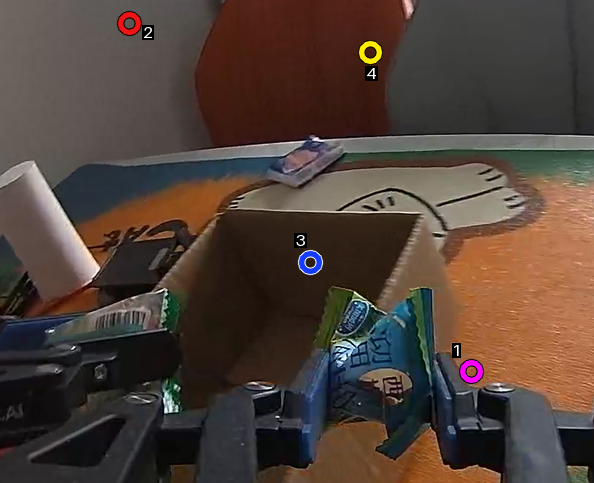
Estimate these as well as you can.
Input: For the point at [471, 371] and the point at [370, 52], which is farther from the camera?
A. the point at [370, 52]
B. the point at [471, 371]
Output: A
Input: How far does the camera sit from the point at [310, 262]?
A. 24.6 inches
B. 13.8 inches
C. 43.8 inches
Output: B
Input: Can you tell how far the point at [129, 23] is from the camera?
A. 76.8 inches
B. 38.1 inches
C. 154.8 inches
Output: B
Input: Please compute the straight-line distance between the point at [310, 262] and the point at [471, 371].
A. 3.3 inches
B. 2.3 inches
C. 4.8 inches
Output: C
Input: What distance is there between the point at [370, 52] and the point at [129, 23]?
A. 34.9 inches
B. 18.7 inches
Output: B
